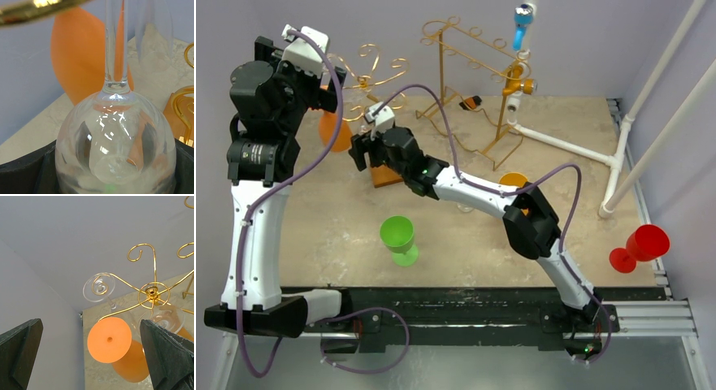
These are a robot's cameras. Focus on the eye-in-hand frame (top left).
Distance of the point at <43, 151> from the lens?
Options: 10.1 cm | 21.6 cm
10.1 cm
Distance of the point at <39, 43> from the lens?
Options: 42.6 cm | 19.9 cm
42.6 cm
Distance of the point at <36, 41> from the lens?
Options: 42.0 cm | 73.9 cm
42.0 cm
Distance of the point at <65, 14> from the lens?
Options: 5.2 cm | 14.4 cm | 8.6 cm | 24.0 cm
14.4 cm
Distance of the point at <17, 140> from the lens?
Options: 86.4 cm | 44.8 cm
44.8 cm
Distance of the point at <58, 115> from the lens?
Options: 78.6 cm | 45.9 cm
45.9 cm
